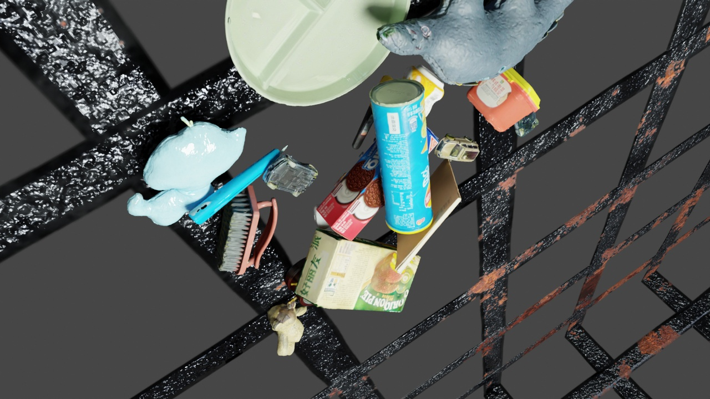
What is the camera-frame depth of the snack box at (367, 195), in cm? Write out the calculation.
Edge pixels: (428, 128), (336, 234)
True span across the line of sight ≈ 21.3 cm
Span in the image = √((428 − 336)² + (234 − 128)²) = 140 px
Focal length ≈ 510 px
Depth = focal length × true span ÷ span in the image = 510 × 21.3 ÷ 140 = 77.6 cm
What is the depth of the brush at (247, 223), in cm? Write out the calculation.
Edge pixels: (251, 185), (231, 272)
True span across the line of sight ≈ 12.7 cm
Span in the image = √((251 − 231)² + (272 − 185)²) = 89 px
Depth = focal length × true span ÷ span in the image = 510 × 12.7 ÷ 89 = 72.8 cm
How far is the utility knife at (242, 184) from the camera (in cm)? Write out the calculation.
Edge pixels: (192, 220), (284, 147)
True span across the line of sight ≈ 15.2 cm
Span in the image = √((284 − 192)² + (220 − 147)²) = 117 px
Depth = focal length × true span ÷ span in the image = 510 × 15.2 ÷ 117 = 66.3 cm
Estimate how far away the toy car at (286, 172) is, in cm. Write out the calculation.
Edge pixels: (267, 167), (310, 185)
True span across the line of sight ≈ 6.4 cm
Span in the image = √((310 − 267)² + (185 − 167)²) = 47 px
Depth = focal length × true span ÷ span in the image = 510 × 6.4 ÷ 47 = 69.4 cm
